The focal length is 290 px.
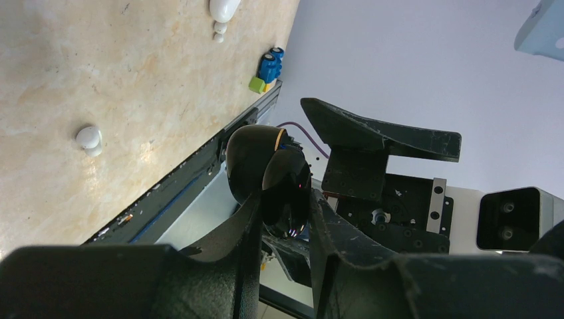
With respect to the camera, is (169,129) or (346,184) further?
(169,129)

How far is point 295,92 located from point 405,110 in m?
0.332

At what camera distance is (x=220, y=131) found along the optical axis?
565mm

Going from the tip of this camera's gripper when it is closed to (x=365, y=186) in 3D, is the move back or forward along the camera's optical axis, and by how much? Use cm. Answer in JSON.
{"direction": "forward", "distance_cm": 8.0}

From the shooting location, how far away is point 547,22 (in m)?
0.492

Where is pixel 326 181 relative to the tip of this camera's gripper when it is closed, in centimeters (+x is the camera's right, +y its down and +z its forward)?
(3.4, -0.1, 9.4)

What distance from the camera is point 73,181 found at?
0.252 meters

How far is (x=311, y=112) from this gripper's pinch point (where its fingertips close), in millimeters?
75

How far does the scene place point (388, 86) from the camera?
81.3 centimetres

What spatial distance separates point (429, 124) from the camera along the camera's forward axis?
829 millimetres

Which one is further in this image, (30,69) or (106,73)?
(106,73)

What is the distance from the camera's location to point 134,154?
0.325 metres

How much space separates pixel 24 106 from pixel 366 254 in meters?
0.230

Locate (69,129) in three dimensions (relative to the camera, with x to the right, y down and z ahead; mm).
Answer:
(-173, -24, 226)

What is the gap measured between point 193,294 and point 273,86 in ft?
2.632

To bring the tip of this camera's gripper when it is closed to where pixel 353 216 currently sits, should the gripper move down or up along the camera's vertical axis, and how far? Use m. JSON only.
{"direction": "down", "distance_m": 0.028}

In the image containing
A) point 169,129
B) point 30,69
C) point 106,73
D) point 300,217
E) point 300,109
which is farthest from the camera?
point 300,109

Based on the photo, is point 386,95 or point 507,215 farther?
point 386,95

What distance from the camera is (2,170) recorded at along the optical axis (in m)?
0.190

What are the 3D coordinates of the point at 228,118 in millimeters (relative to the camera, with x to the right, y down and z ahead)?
(-116, -82, 575)

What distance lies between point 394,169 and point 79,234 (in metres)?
0.851

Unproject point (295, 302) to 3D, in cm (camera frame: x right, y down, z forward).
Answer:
(13.0, 207.3, 415.8)

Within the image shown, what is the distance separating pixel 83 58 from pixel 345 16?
695mm

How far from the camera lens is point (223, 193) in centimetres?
76.5

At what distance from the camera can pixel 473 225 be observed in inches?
8.12

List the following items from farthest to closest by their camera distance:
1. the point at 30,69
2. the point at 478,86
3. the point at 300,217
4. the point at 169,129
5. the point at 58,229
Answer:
the point at 478,86 → the point at 169,129 → the point at 58,229 → the point at 30,69 → the point at 300,217

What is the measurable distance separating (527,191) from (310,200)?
0.150 meters
